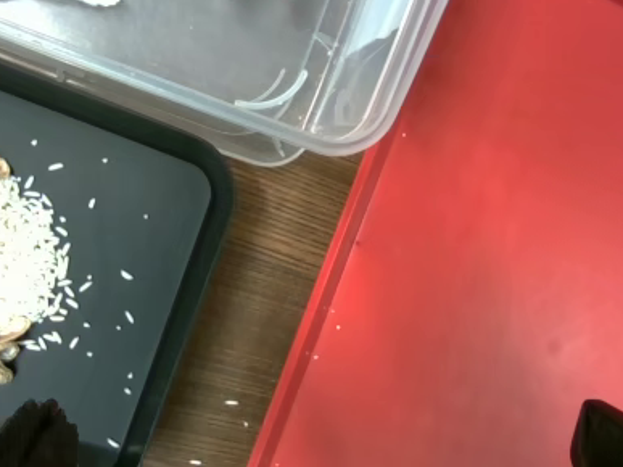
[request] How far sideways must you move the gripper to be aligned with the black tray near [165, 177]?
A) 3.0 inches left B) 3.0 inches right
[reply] A
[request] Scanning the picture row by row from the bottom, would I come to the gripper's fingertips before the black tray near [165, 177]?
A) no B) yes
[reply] B
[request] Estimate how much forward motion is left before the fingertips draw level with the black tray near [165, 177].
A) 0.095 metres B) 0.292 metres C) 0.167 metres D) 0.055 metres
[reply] C
